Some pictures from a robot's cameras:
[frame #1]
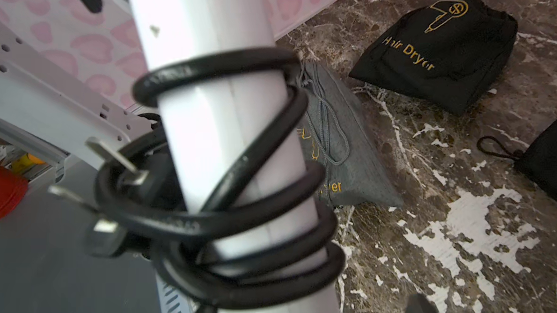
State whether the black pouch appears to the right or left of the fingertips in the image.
Right

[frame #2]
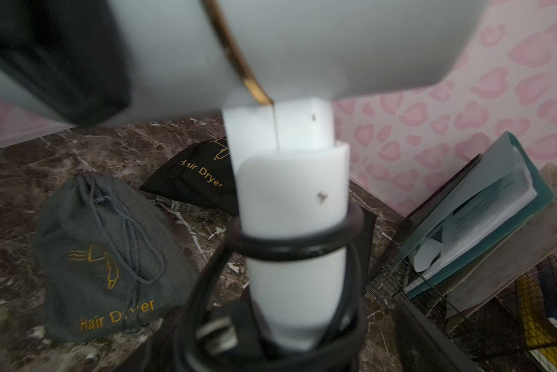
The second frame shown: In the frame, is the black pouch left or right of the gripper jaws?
Left

